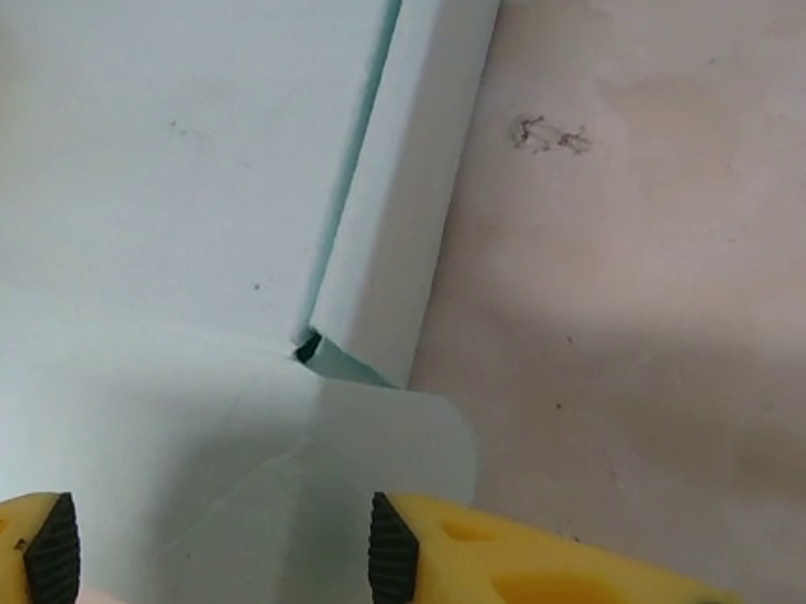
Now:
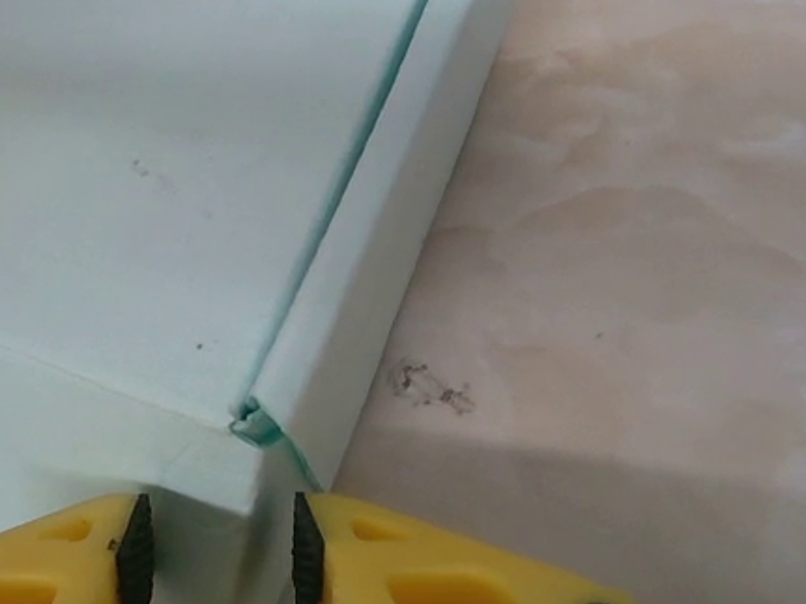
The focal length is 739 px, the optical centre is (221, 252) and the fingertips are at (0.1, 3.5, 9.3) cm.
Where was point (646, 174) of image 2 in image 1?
out of view
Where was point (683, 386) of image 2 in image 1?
[802, 91]
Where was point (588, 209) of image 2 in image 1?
out of view
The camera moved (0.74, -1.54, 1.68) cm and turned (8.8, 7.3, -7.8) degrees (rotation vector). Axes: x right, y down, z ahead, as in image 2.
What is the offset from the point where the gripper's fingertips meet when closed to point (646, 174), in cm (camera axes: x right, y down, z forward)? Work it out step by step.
Match in image 1: out of view, so can't triangulate
Depth by eye ≈ 12.8 cm
Right of the camera = (x - centre x) · depth / focal length = (646 - 221) · 12.8 / 739 = 7.4 cm
Down from the camera = (y - centre y) · depth / focal length = (174 - 252) · 12.8 / 739 = -1.4 cm
From the fingertips = (right, down, depth) - fingertips = (7.4, -1.4, 12.8) - (0.1, 3.5, 9.3) = (7.3, -4.9, 3.5) cm
Between the fingers? no
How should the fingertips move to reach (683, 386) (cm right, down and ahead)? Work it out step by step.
Match in image 1: (802, 91)
Lens distortion: small
Without the rotation = (802, 91) rotated by (-8.8, -7.3, 7.8) degrees = (664, 281)
Parallax in y = 281 - 386 = -105 px
Pixels from centre = 281 - 252 = 29 px
Depth = (focal length · move down - pixels from centre · move ahead) / parallax = (739 · (-1.54) - 29 · 1.68) / (-105) = (-1138.06 - 48.72) / (-105) = -1186.78 / (-105) = 11.3 cm
Right of the camera = (x - centre x) · depth / focal length = (683 - 221) · 11.3 / 739 = 7.1 cm
Down from the camera = (y - centre y) · depth / focal length = (386 - 252) · 11.3 / 739 = 2.0 cm
From the fingertips = (right, down, depth) - fingertips = (7.1, 2.0, 11.3) - (0.1, 3.5, 9.3) = (7.0, -1.5, 2.0) cm
Between the fingers? no
